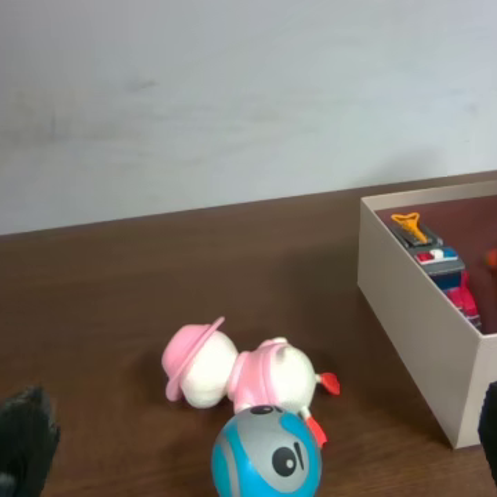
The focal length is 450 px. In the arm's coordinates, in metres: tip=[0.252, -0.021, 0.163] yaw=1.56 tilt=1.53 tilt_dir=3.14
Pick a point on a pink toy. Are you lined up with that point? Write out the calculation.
Pink toy: pixel (265, 377)
Going straight down, the gripper lands: below the image
Offset right in the image ~ -0.013 m
Offset up in the image ~ 0.143 m
Image right, in the arm's axes = (cos(yaw), sin(yaw)) = (cos(1.56), sin(1.56)) = (0.011, 1.000)
Image up, in the arm's axes = (-sin(yaw), cos(yaw)) = (-1.000, 0.011)
Move = offset right * image right + offset up * image up = -0.013 * (0.011, 1.000) + 0.143 * (-1.000, 0.011) = (-0.143, -0.011) m
Target = tip + move = (0.252, -0.021) + (-0.143, -0.011) = (0.109, -0.032) m
Length of the move = sqrt((-0.143)**2 + (-0.011)**2) = 0.143 m
Lined up (within 0.02 m)? 0.143 >= 0.02, so no
